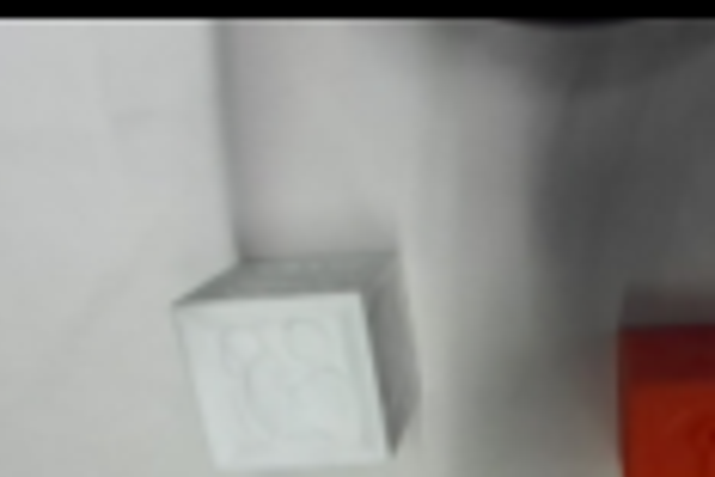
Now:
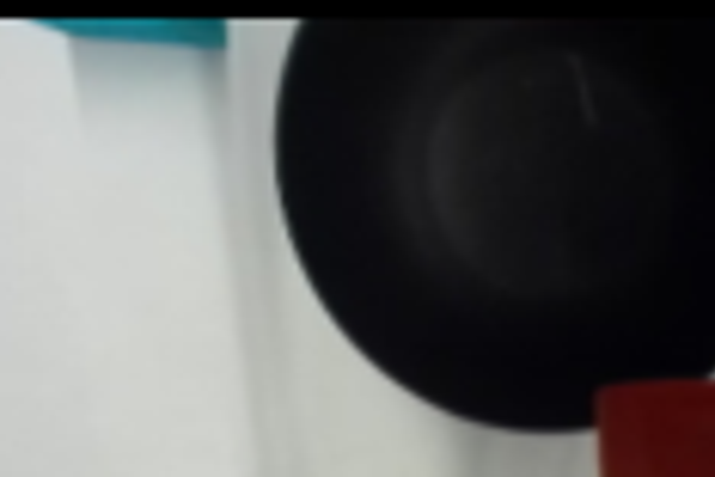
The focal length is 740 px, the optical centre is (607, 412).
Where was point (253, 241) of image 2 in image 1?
out of view
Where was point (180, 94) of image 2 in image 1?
out of view
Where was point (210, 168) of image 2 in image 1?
out of view
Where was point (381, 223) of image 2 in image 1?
out of view
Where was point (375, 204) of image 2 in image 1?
out of view
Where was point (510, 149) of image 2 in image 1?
out of view
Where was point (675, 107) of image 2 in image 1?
out of view
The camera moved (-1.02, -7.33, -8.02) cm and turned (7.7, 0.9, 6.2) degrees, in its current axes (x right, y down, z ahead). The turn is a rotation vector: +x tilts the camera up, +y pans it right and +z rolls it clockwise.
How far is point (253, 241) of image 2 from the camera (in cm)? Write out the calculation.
Same point in image 1: out of view, so can't triangulate
Depth by eye ≈ 30.4 cm
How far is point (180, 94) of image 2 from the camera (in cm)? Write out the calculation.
Same point in image 1: out of view, so can't triangulate
Depth by eye ≈ 28.8 cm
